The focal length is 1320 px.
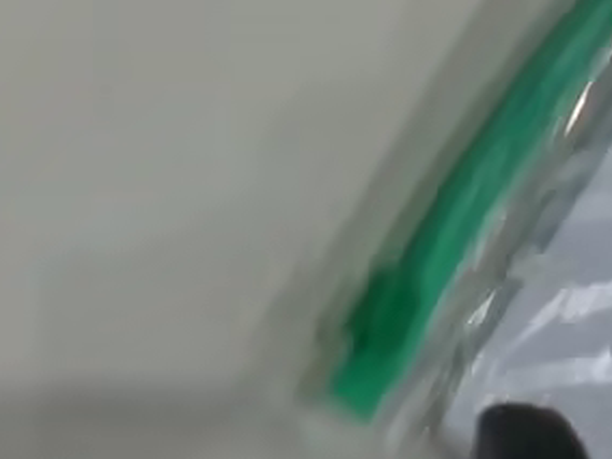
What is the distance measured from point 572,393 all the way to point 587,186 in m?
0.03

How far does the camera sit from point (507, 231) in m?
0.21

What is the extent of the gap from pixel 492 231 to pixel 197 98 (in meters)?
0.05

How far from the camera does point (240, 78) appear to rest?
0.20m

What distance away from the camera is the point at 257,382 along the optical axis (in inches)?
7.70

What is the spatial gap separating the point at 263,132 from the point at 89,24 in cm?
3.0

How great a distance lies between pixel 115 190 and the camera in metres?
0.19

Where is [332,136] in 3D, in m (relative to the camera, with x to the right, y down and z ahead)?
(0.004, -0.014, 0.200)

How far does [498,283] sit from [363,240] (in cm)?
2.2

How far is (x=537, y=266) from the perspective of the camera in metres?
0.21

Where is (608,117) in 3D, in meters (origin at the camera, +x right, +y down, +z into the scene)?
(0.048, -0.018, 0.211)

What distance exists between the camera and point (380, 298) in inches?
7.93

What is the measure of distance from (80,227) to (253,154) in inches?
1.11

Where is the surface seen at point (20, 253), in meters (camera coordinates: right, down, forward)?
(-0.041, 0.003, 0.189)

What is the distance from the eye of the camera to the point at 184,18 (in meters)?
0.19

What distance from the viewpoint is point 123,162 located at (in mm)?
194

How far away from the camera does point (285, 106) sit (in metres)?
0.20

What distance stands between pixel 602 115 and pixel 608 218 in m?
0.02
